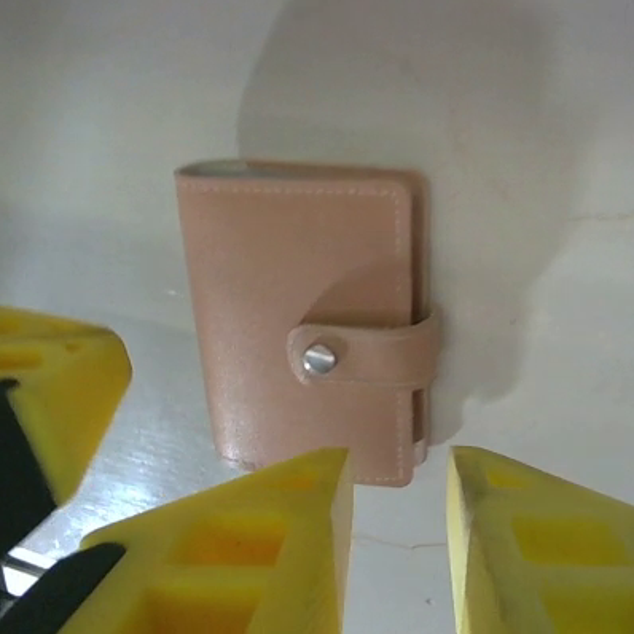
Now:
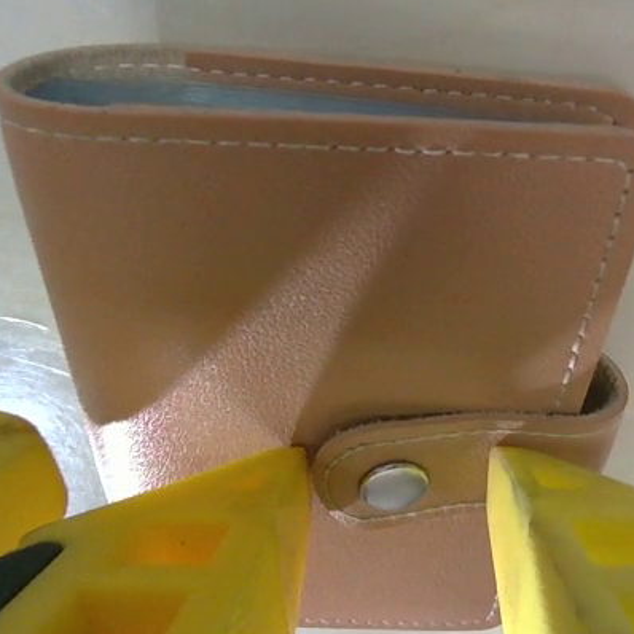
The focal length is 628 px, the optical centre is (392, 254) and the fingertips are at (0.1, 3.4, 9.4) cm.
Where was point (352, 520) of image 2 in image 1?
[300, 379]
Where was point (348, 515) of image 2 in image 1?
[298, 376]
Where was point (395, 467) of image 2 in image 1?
[318, 343]
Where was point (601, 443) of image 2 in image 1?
[429, 343]
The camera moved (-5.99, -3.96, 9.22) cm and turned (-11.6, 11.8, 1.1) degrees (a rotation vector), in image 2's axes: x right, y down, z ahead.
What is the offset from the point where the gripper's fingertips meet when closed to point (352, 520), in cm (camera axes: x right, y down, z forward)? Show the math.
In image 1: (300, 379)
Lens distortion: small
With the camera's turn undone = (300, 379) rotated by (11.6, -11.8, -1.1) degrees = (166, 256)
Parallax in y = 256 - 520 = -264 px
Pixels from centre = 256 - 254 = 2 px
Depth = (focal length · move down - pixels from centre · move ahead) / parallax = (628 · (-3.96) - 2 · 9.22) / (-264) = (-2486.88 - 18.44) / (-264) = -2505.32 / (-264) = 9.5 cm
Right of the camera = (x - centre x) · depth / focal length = (352 - 392) · 9.5 / 628 = -0.6 cm
Down from the camera = (y - centre y) · depth / focal length = (520 - 254) · 9.5 / 628 = 4.0 cm
Offset = (right, down, depth) - fingertips = (-0.6, 4.0, 9.5) - (0.1, 3.4, 9.4) = (-0.7, 0.6, 0.1) cm
Between the fingers? yes
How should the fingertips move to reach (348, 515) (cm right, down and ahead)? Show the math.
In image 1: (298, 376)
Lens distortion: small
With the camera's turn undone = (298, 376) rotated by (11.6, -11.8, -1.1) degrees = (164, 253)
Parallax in y = 253 - 515 = -262 px
Pixels from centre = 253 - 254 = -1 px
Depth = (focal length · move down - pixels from centre · move ahead) / parallax = (628 · (-3.96) - (-1) · 9.22) / (-262) = (-2486.88 - (-9.22)) / (-262) = -2477.66 / (-262) = 9.5 cm
Right of the camera = (x - centre x) · depth / focal length = (348 - 392) · 9.5 / 628 = -0.7 cm
Down from the camera = (y - centre y) · depth / focal length = (515 - 254) · 9.5 / 628 = 3.9 cm
Offset = (right, down, depth) - fingertips = (-0.7, 3.9, 9.5) - (0.1, 3.4, 9.4) = (-0.8, 0.5, 0.1) cm
Between the fingers? yes
